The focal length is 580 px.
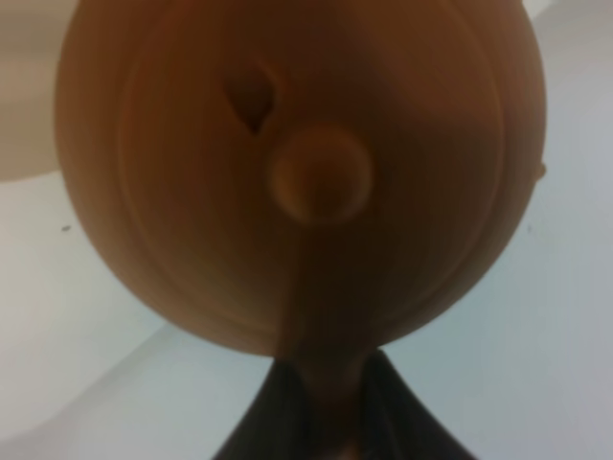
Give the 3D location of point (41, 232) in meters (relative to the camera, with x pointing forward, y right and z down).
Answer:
(0.282, -0.128, 0.001)

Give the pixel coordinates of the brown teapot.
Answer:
[306,172]

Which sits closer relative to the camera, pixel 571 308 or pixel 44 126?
pixel 44 126

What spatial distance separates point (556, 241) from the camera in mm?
422

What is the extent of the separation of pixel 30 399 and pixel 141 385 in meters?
0.08

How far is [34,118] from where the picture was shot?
20.7cm

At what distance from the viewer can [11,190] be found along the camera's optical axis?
239 millimetres

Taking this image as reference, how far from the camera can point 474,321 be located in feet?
1.48

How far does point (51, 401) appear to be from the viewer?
1.505 feet

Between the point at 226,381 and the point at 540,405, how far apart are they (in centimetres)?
23.7

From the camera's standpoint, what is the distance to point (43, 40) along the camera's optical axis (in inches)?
7.01

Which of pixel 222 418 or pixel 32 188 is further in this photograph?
pixel 222 418

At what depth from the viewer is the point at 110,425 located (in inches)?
18.16

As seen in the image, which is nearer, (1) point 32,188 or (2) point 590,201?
(1) point 32,188

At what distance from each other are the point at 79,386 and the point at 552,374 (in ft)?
1.19

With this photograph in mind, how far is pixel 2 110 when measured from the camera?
0.640 feet

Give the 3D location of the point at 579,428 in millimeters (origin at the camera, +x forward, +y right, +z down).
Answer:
(431, 199, 145)

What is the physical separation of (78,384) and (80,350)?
3.1cm
